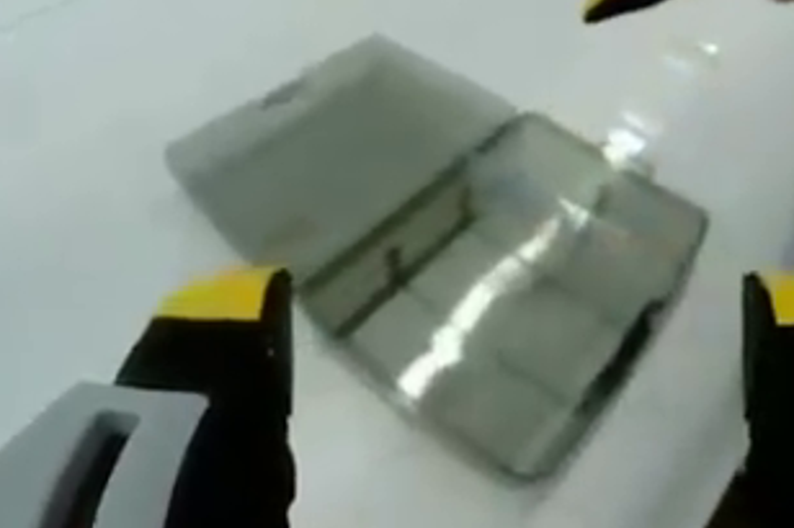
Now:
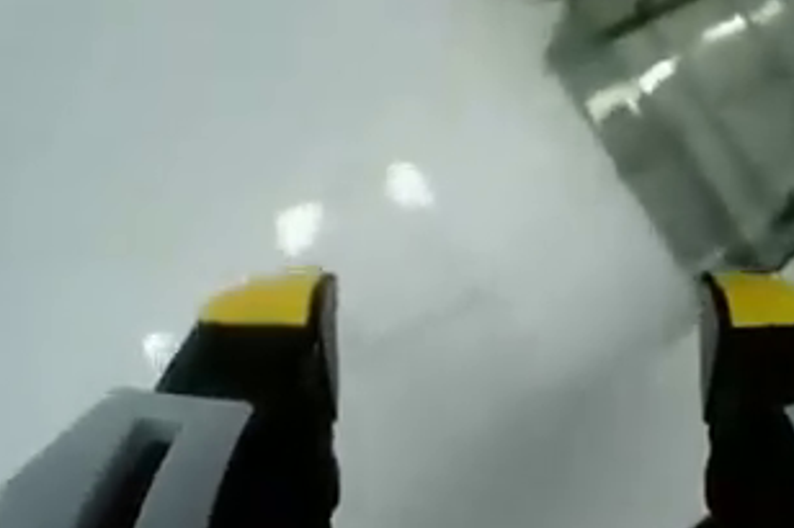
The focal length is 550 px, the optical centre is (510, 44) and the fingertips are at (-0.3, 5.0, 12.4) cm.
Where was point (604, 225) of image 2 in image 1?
[407, 473]
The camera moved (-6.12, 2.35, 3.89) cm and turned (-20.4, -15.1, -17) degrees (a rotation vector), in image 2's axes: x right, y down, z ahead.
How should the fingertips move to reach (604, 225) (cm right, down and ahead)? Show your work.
In image 1: (407, 473)
Lens distortion: too large to triangulate
Estimated depth: about 18.9 cm
Right of the camera: about 3.4 cm
Down from the camera: about 6.5 cm
Offset = (right, down, depth) - fingertips = (3.4, 6.5, 18.9) - (-0.3, 5.0, 12.4) = (3.7, 1.5, 6.5) cm
Is that point where the fingertips would close? no
